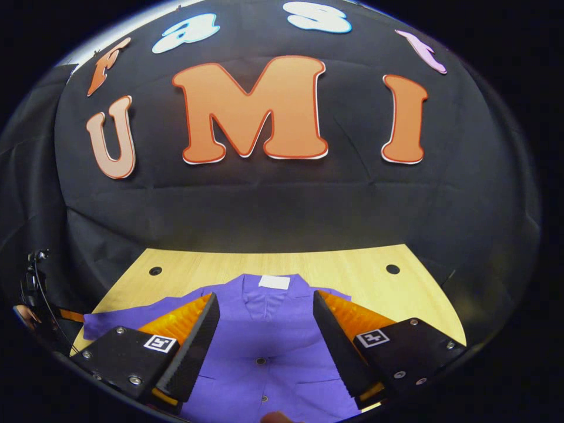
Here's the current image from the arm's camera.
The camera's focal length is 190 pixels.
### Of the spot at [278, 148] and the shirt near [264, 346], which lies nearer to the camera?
The shirt near [264, 346].

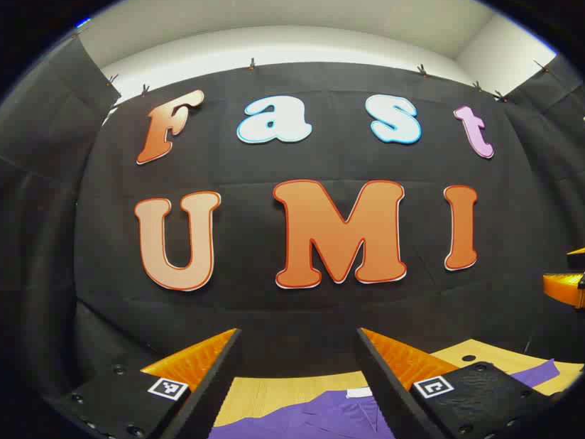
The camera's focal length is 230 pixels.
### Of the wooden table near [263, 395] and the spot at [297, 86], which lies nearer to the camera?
The wooden table near [263, 395].

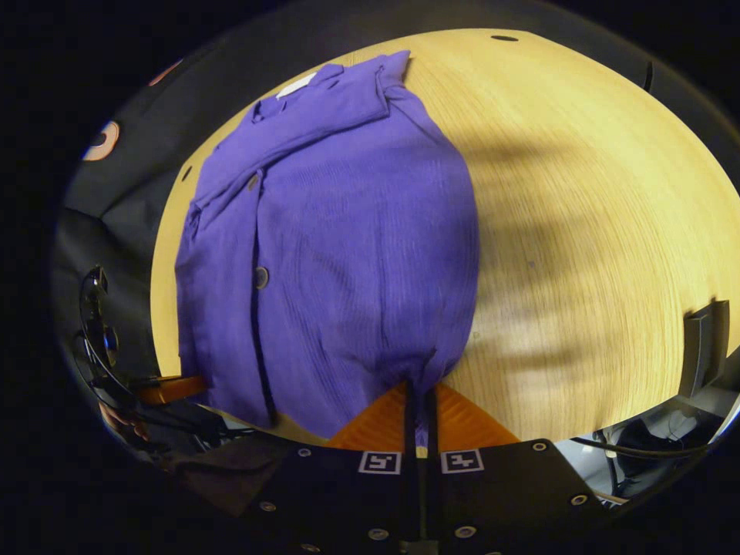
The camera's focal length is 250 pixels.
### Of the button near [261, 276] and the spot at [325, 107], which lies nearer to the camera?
The button near [261, 276].

